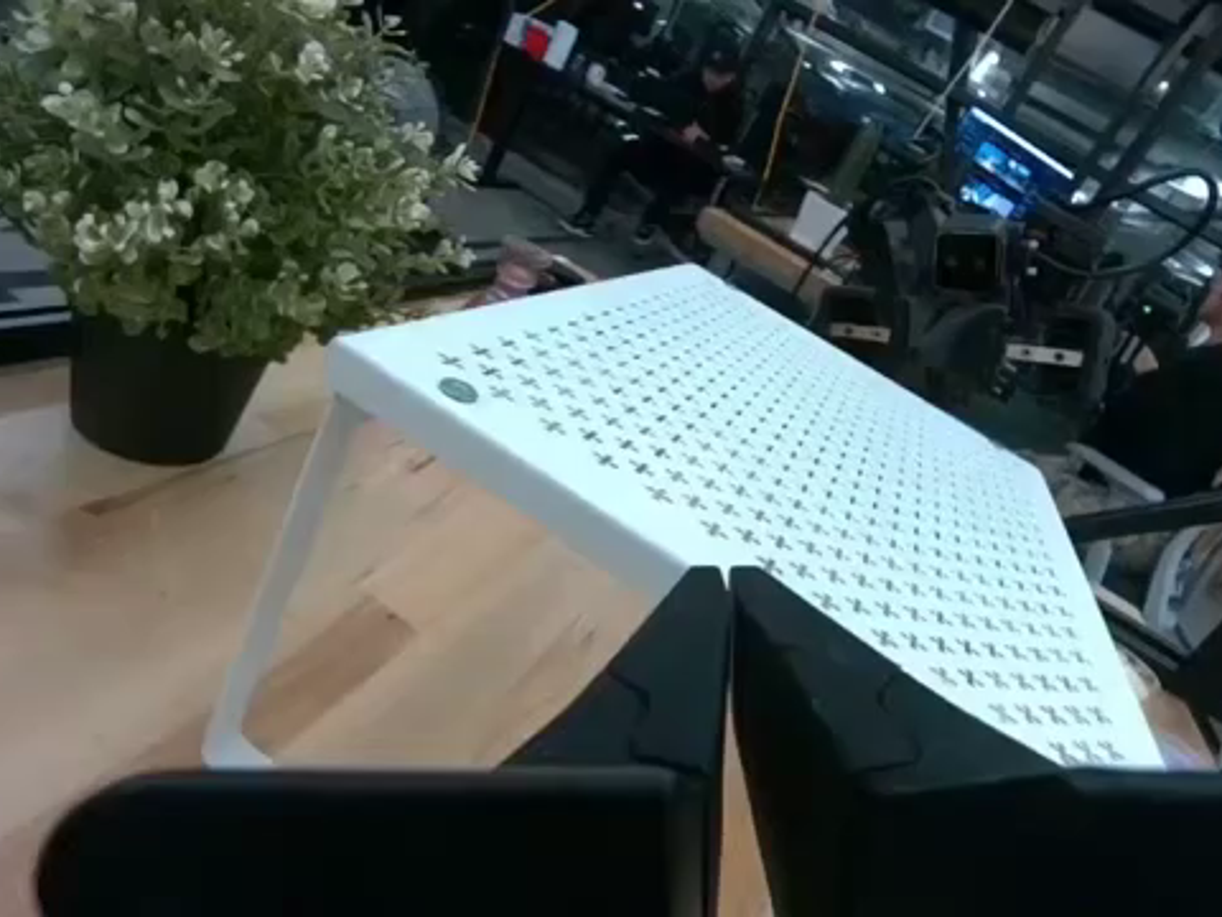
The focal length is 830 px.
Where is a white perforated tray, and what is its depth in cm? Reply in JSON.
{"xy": [635, 403], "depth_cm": 23.5}
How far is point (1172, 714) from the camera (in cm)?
60.7
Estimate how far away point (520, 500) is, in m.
0.19
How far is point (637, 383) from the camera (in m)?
0.25
